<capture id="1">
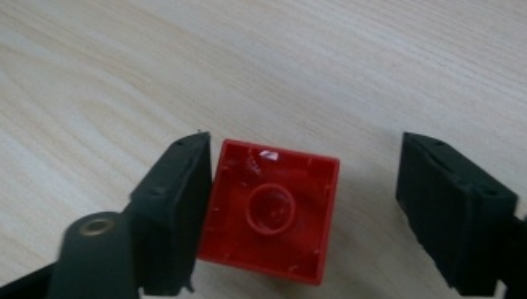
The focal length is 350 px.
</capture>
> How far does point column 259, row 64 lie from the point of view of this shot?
I'd estimate 0.127 m.
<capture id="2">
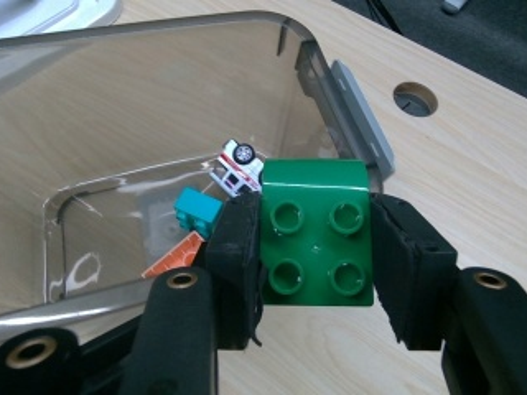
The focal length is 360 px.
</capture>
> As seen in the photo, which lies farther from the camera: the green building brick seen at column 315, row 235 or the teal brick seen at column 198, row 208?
It's the teal brick.
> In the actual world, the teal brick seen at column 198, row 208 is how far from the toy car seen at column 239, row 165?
Close to 0.045 m.
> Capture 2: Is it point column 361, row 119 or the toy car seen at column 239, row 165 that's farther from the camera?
That would be the toy car seen at column 239, row 165.
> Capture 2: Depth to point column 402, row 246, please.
Roughly 0.076 m from the viewpoint.
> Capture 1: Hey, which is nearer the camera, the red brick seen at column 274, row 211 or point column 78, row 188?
The red brick seen at column 274, row 211 is nearer.
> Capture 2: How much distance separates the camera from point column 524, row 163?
0.345 m from the camera.
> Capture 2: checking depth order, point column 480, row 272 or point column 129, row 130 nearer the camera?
Point column 480, row 272 is nearer.
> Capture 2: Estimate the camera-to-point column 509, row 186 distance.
Its depth is about 0.332 m.
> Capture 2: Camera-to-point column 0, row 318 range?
Depth: 0.143 m.
